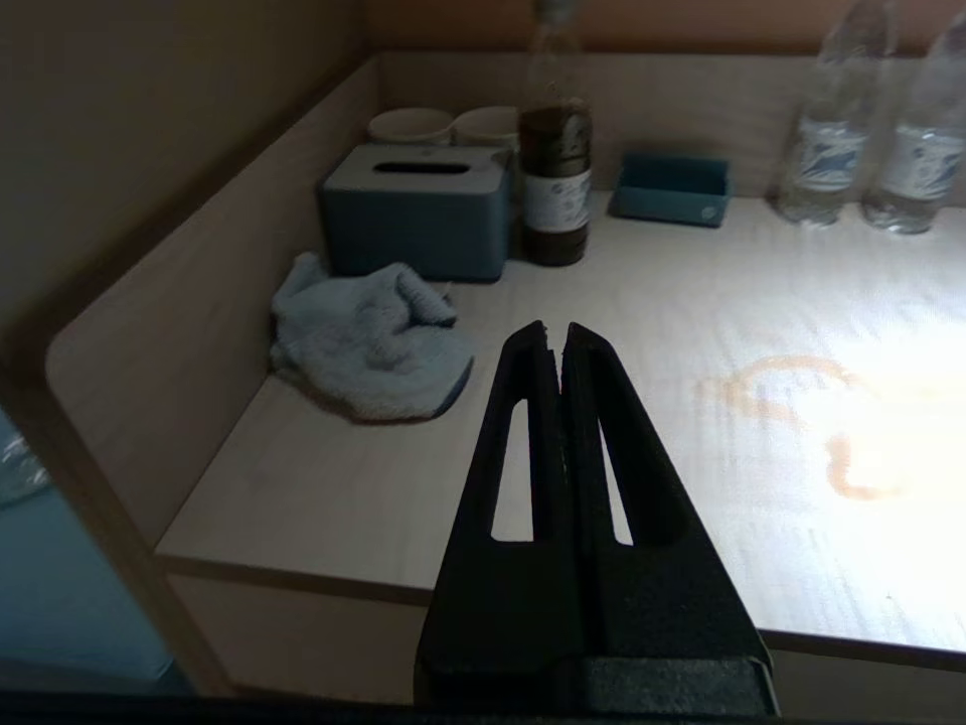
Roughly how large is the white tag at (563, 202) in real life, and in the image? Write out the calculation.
True span ~ 5.5 cm
Edge pixels: (524, 202), (587, 202)
Span in the image = 587 - 524 = 63 px
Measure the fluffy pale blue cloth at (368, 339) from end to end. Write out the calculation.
True span ~ 15.0 cm
Edge pixels: (276, 329), (471, 352)
Span in the image = sqrt((471 - 276)**2 + (352 - 329)**2) = 196 px
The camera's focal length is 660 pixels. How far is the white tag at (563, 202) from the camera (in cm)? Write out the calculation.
Distance = focal length * true span / span in the image = 660 * 5.5 / 63 = 57.6 cm
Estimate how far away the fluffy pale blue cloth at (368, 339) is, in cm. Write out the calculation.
Distance = focal length * true span / span in the image = 660 * 15.0 / 196 = 50.5 cm
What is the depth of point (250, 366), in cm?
47.9
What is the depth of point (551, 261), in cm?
61.5
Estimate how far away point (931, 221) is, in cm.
65.4
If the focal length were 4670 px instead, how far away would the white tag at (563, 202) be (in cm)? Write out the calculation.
Distance = focal length * true span / span in the image = 4670 * 5.5 / 63 = 407.7 cm
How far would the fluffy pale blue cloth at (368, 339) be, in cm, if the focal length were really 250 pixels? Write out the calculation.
Distance = focal length * true span / span in the image = 250 * 15.0 / 196 = 19.1 cm
